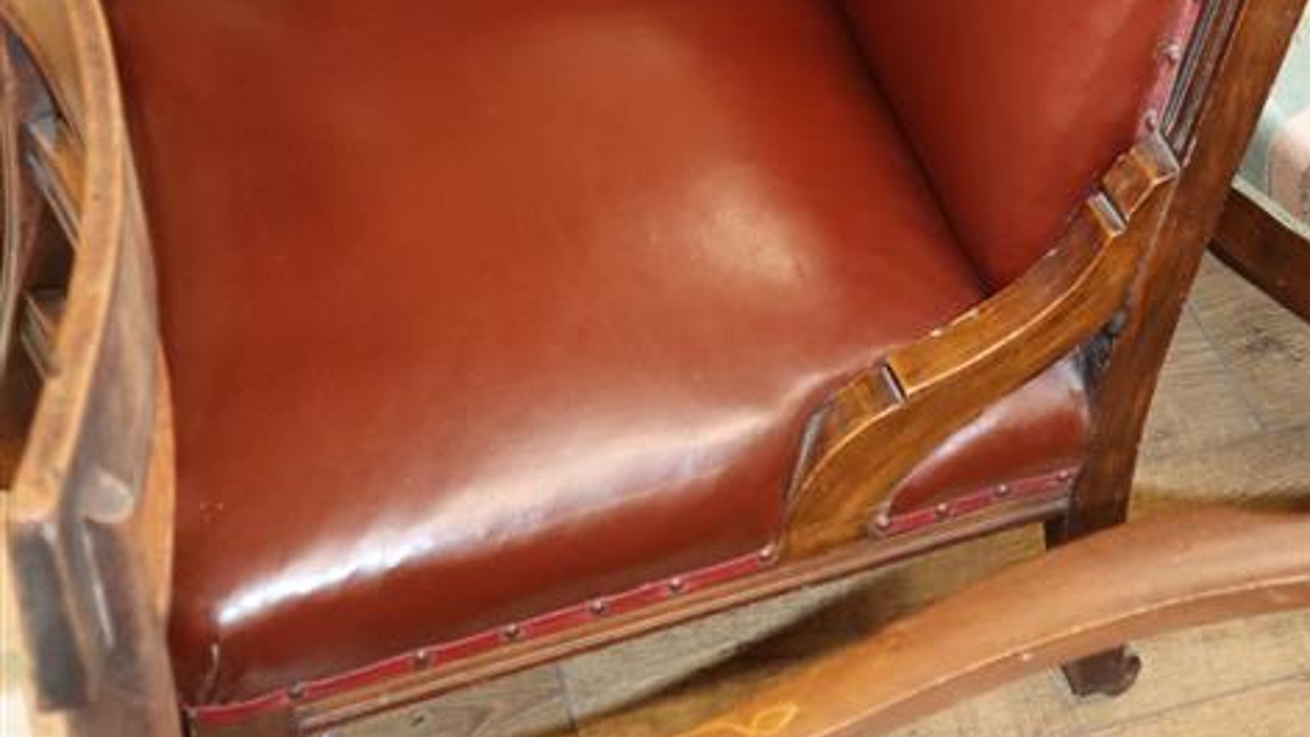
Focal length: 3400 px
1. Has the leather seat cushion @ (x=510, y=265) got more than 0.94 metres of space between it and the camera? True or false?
true
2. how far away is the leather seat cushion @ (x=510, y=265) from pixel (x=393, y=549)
0.19 metres
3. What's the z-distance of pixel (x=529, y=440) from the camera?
1.88 metres
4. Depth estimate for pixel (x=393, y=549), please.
1.84 metres
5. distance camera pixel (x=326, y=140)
2.04 metres
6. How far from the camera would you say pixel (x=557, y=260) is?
1.96 metres
